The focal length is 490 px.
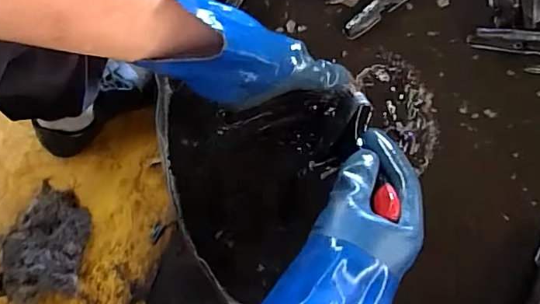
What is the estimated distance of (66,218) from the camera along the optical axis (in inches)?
31.26

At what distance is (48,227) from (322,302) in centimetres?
61.9

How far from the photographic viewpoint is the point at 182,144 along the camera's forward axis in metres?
0.495

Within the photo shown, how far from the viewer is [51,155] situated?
846 millimetres

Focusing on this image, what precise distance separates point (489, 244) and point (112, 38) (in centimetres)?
41.0

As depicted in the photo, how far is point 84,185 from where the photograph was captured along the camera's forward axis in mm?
839

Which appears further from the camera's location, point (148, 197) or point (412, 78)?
point (148, 197)

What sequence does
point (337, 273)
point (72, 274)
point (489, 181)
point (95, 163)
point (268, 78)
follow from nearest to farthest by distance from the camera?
1. point (337, 273)
2. point (268, 78)
3. point (489, 181)
4. point (72, 274)
5. point (95, 163)

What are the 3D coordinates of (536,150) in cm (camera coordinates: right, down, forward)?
(27.6, -0.2, 52.2)

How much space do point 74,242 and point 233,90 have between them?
0.491 m

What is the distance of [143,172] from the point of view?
850 mm

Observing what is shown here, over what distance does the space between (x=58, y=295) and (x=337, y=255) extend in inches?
24.11

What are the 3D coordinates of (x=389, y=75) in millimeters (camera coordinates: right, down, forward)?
(129, -83, 537)

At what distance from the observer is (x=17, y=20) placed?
0.338m

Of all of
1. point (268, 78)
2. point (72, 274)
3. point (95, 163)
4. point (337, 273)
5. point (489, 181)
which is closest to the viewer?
point (337, 273)

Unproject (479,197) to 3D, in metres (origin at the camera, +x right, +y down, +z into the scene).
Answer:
(0.218, 0.048, 0.521)

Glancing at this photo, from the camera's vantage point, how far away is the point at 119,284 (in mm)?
803

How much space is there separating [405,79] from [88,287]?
23.32 inches

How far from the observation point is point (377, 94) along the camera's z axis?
1.749 feet

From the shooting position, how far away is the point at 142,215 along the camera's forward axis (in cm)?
83.2

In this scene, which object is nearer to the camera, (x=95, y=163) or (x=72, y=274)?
(x=72, y=274)

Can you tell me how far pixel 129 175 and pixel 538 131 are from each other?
2.026 ft

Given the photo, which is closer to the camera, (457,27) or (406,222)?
(406,222)
